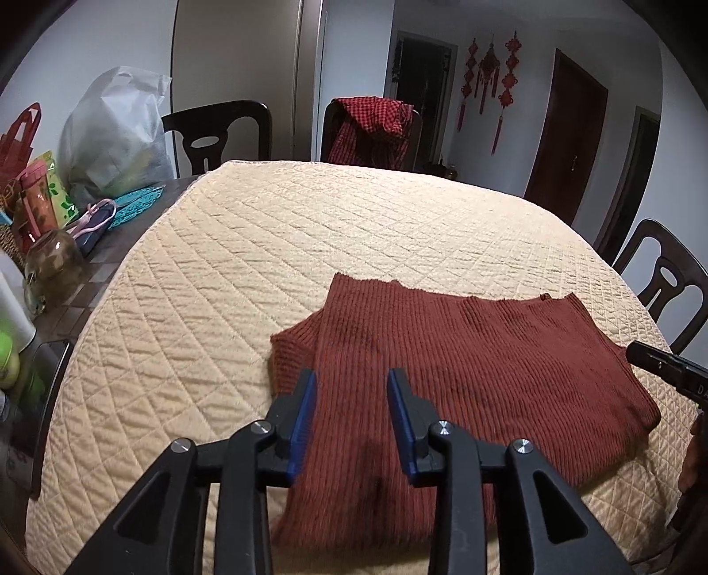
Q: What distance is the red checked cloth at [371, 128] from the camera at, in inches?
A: Roughly 33.8 inches.
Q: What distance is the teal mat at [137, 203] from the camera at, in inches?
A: Roughly 15.8 inches.
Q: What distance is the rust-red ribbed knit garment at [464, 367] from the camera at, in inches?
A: Roughly 6.7 inches.
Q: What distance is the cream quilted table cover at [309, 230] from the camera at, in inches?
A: Roughly 12.9 inches.
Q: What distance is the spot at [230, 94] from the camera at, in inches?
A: Roughly 30.0 inches.
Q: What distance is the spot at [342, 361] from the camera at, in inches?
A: Roughly 6.5 inches.
